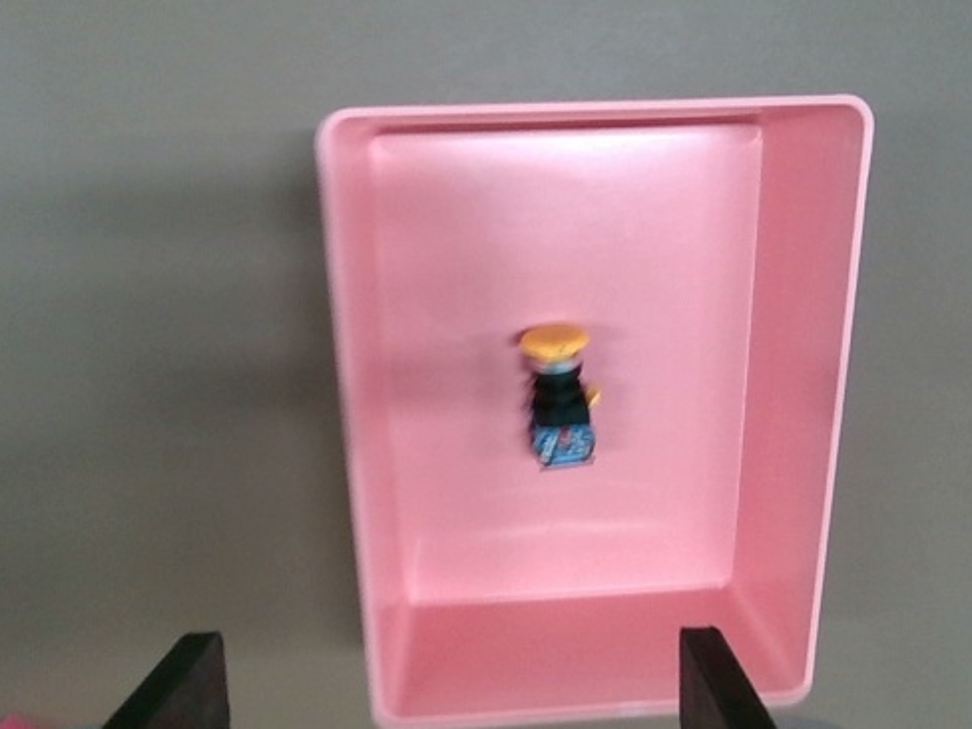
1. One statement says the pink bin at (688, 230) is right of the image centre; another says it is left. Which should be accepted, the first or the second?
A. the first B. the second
A.
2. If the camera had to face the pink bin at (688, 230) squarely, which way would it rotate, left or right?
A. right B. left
A.
